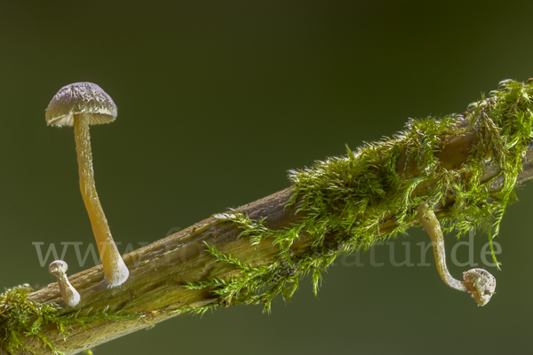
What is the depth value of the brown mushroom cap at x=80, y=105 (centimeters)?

6.0

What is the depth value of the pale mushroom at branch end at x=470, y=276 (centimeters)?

6.8

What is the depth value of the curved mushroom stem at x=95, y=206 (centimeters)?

6.7

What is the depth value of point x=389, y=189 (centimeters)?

6.5

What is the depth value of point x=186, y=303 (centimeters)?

6.8

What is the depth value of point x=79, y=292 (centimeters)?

6.8

